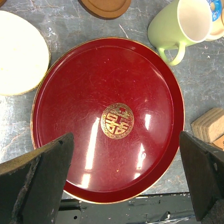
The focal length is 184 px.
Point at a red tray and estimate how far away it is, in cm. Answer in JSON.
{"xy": [84, 84], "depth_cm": 32.0}
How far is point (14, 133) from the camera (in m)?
0.278
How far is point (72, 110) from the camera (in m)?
0.313
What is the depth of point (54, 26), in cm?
29.4
